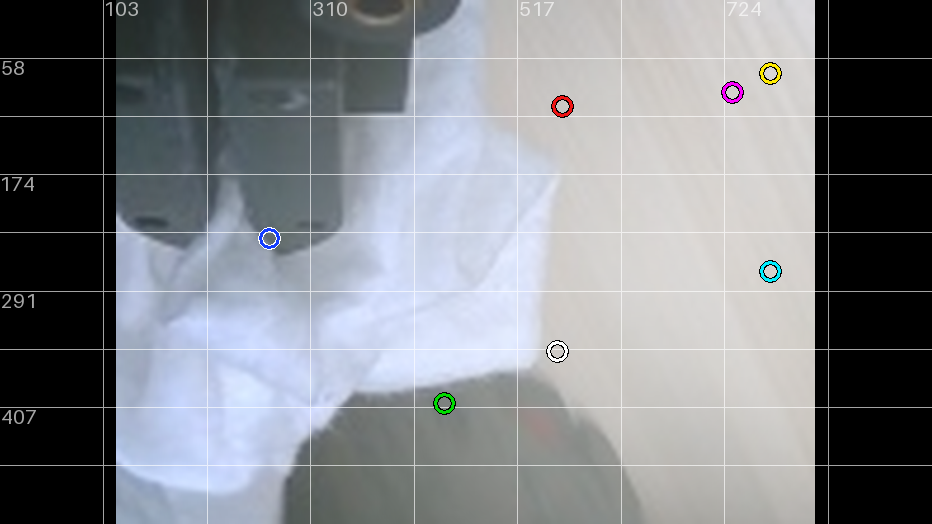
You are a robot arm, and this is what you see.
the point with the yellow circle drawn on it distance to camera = 15 cm
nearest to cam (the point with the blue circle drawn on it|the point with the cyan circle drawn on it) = The point with the blue circle drawn on it
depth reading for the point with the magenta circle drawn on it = 16 cm
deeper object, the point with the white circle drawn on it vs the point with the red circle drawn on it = The point with the white circle drawn on it
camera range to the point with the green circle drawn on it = 17 cm
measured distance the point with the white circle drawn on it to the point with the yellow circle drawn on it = 6 cm
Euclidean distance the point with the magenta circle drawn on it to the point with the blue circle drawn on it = 9 cm
